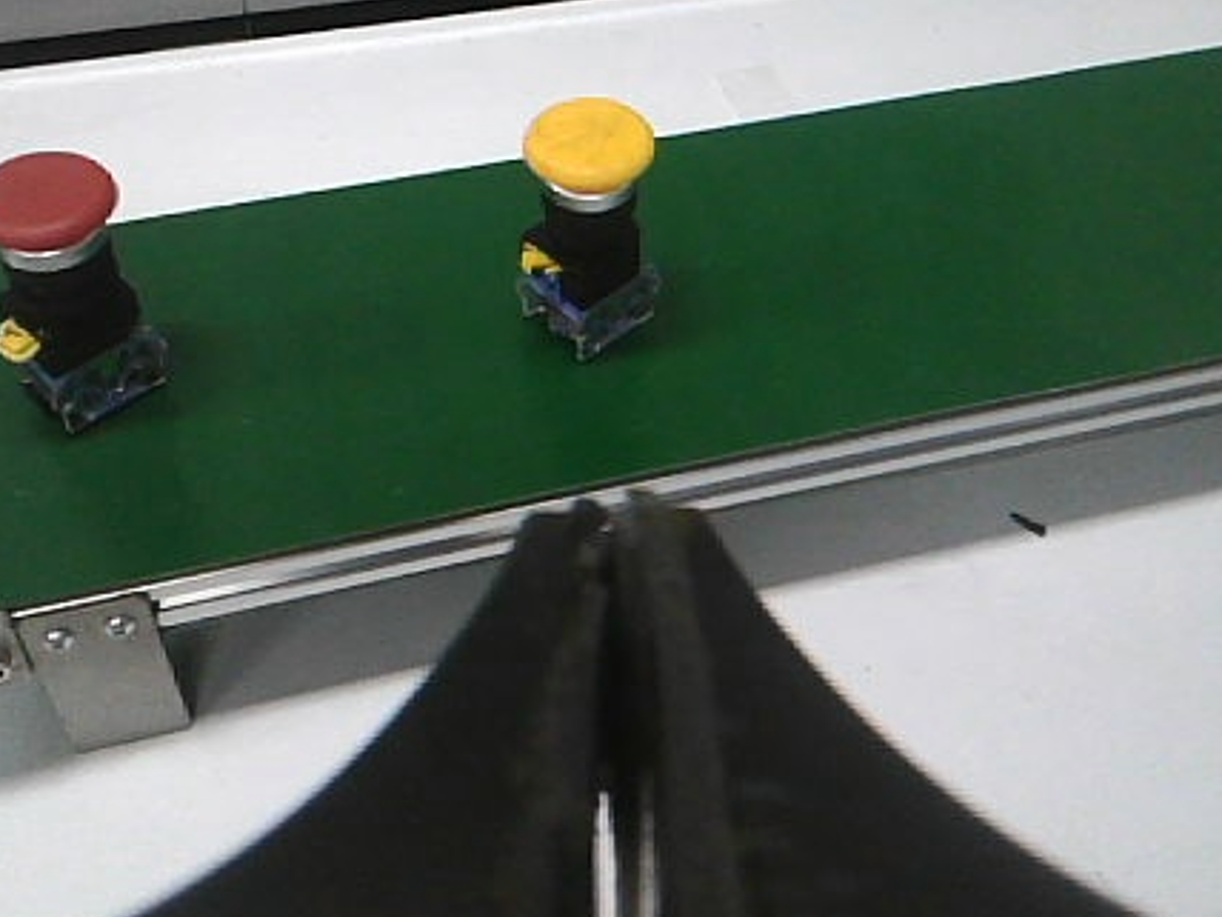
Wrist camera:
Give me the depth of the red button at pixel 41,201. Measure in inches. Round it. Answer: Approx. 15 in.
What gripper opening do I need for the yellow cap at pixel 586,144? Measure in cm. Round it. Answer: Approx. 4 cm.
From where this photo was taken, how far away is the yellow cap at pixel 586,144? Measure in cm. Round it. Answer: Approx. 39 cm.
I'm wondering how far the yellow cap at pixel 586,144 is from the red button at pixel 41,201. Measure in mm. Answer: Approx. 146 mm.
